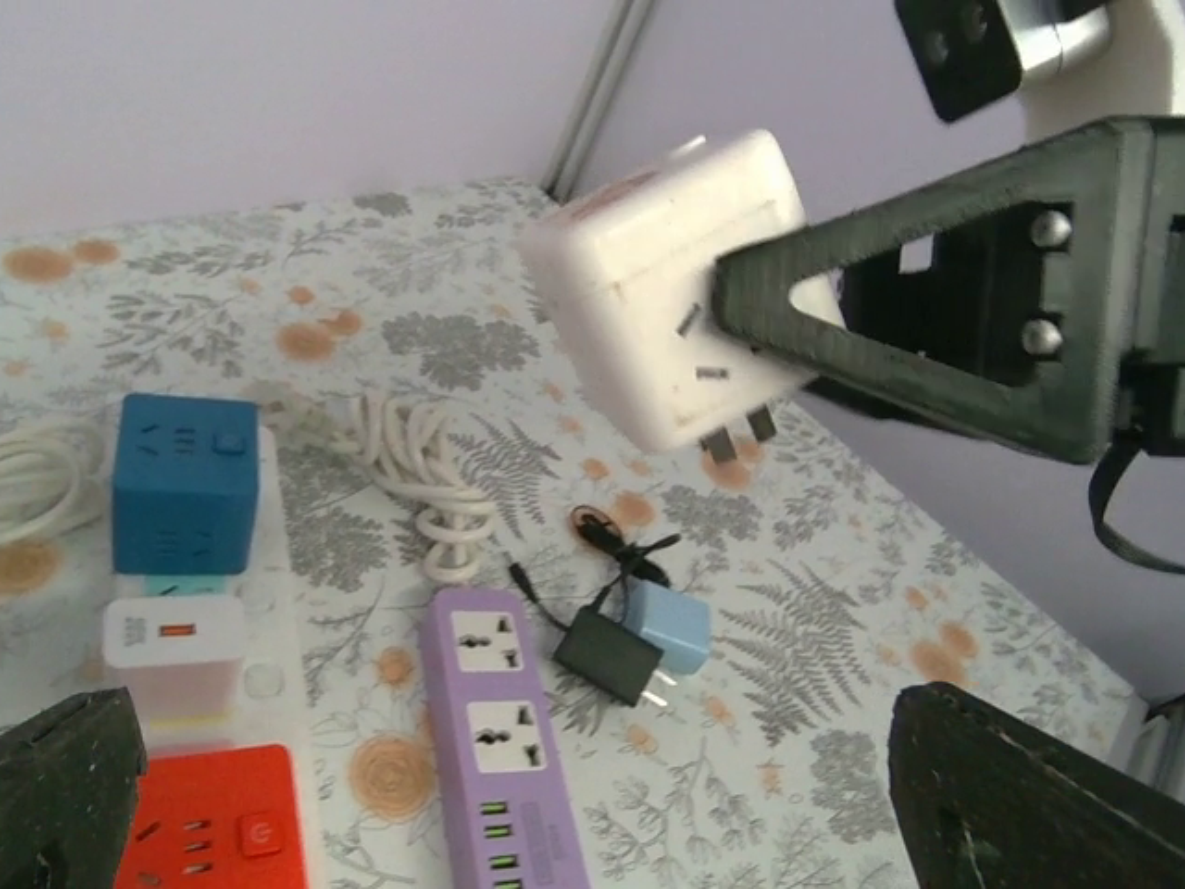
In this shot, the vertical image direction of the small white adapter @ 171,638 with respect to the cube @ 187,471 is down.
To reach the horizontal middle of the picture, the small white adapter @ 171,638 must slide right.
